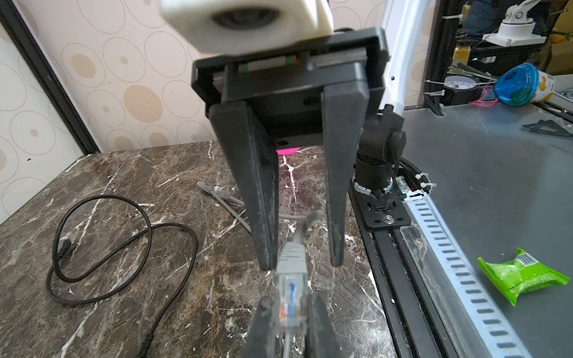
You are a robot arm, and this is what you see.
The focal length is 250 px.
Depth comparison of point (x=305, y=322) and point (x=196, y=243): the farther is point (x=196, y=243).
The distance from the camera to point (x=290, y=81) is 11.3 cm.
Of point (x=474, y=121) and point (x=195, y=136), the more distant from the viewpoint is point (x=195, y=136).
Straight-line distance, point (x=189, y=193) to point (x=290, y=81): 45.9 cm.
